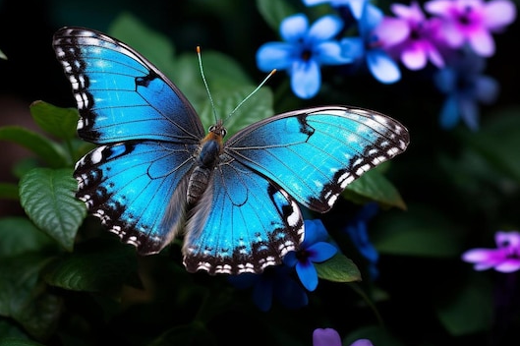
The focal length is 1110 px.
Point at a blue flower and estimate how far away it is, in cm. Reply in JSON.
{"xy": [303, 51], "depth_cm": 40.0}
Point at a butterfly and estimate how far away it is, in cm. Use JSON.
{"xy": [203, 166], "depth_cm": 35.3}
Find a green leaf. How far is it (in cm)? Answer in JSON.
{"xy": [15, 273], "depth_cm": 38.0}
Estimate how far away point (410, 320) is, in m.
0.420
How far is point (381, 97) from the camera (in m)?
0.436
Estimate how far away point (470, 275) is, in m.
0.433
